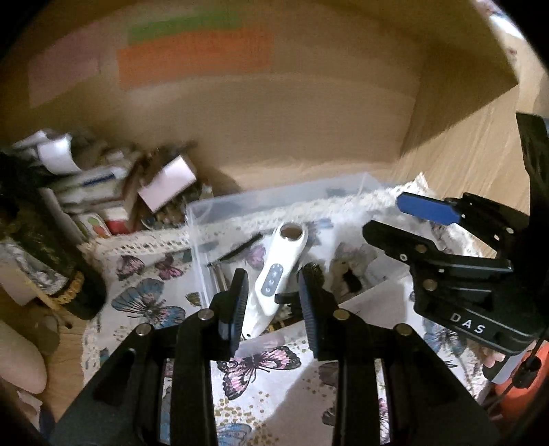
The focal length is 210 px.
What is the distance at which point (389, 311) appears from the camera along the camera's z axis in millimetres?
212

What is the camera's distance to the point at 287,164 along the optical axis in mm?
353

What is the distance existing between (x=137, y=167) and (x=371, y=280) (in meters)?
0.32

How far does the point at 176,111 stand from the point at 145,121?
0.05 meters

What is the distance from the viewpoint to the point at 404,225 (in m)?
0.32

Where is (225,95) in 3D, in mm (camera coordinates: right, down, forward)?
(-66, -170, 242)

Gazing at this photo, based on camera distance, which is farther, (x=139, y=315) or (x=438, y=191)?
(x=438, y=191)

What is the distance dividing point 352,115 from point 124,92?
360mm

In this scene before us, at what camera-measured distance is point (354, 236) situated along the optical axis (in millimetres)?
299

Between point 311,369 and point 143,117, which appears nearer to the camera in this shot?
point 311,369

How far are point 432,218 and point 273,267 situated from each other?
0.17m

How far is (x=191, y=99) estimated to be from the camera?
0.23 m

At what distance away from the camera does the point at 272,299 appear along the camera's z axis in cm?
20.0

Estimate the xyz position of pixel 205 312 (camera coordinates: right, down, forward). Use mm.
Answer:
(-29, 38, 80)

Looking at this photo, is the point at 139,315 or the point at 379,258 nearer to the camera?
the point at 139,315

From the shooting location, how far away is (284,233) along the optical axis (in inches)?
9.57

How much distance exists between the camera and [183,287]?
217mm

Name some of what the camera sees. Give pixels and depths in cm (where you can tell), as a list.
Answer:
- clear plastic bin [206,220]
- butterfly-print cloth [144,302]: 19.1 cm
